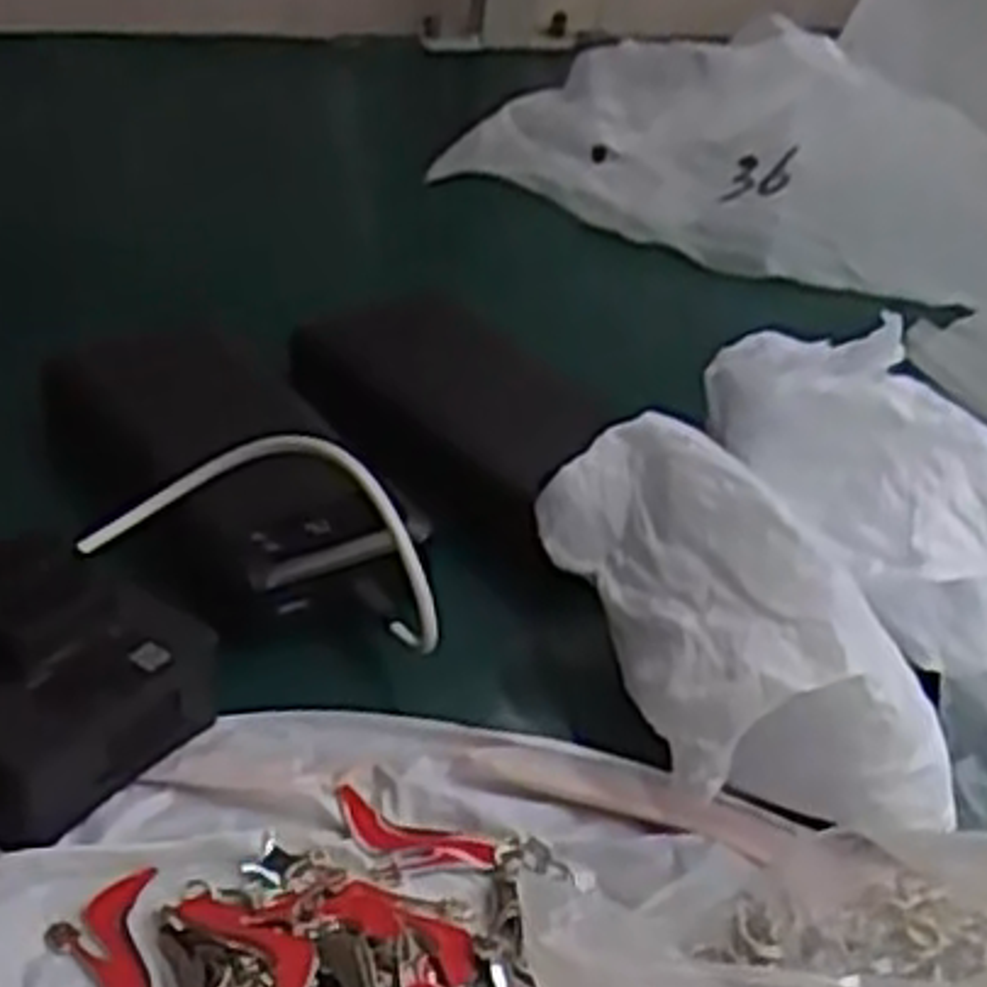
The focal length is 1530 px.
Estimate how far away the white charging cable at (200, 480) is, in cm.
44.5
